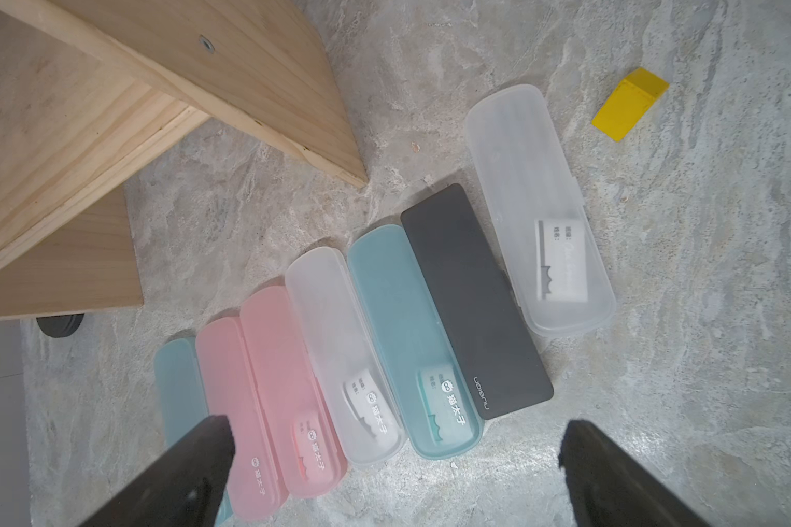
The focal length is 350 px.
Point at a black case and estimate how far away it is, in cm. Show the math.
Location: (494, 349)
Opposite edges: (440, 316), (509, 288)
Apparent span = sqrt((509 - 440)**2 + (316 - 288)**2) = 74 px
Real span ~ 7.0 cm
Depth = focal length * real span / apparent span = 350 * 7.0 / 74 = 33.1 cm
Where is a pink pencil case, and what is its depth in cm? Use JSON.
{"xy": [301, 428], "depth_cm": 40.6}
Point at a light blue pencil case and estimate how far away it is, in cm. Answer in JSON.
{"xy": [442, 424], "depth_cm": 33.7}
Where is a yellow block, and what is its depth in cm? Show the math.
Location: (639, 89)
Opposite edges: (615, 90), (643, 115)
Apparent span = sqrt((643 - 615)**2 + (115 - 90)**2) = 38 px
Real span ~ 3.0 cm
Depth = focal length * real span / apparent span = 350 * 3.0 / 38 = 27.6 cm
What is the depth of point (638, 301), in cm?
29.9
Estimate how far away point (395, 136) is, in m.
0.391
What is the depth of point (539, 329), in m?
0.317
